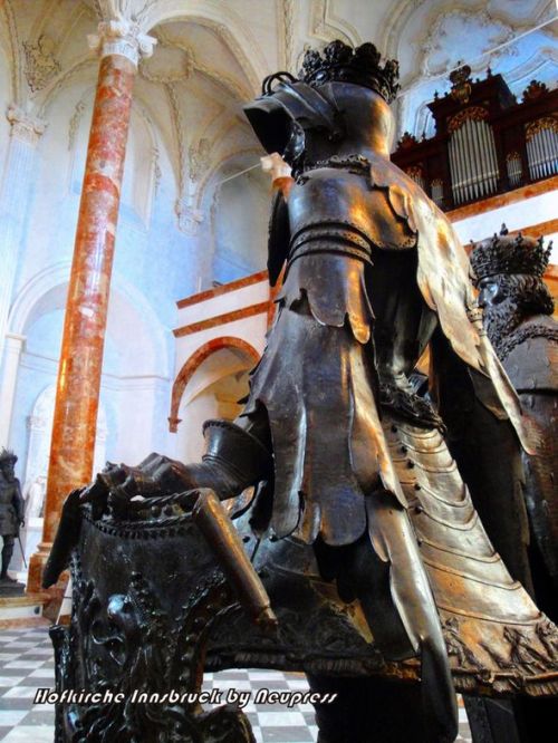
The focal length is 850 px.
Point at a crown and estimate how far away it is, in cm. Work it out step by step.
Location: (352, 68)
Endpoints: (302, 60), (398, 76)
Size in the image = sqrt((398 - 302)^2 + (76 - 60)^2) = 97 px
Real size ≈ 31.4 cm
Depth = focal length * real size / size in the image = 850 * 31.4 / 97 = 275.2 cm
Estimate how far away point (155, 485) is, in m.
2.03
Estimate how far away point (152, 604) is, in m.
1.88
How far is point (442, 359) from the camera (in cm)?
261.8
